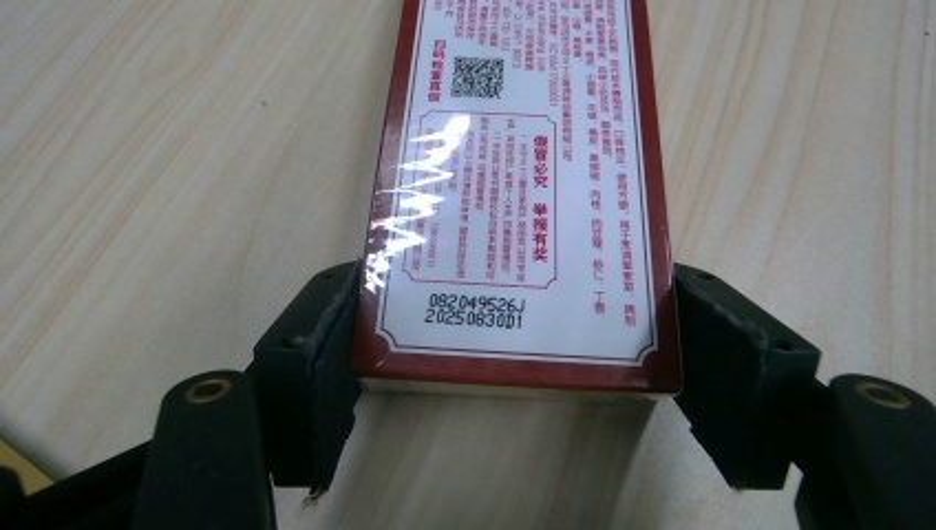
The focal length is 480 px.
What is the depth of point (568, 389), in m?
0.08
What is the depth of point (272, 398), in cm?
6.4
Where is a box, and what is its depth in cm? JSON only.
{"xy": [517, 274], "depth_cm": 9.0}
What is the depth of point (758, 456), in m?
0.07
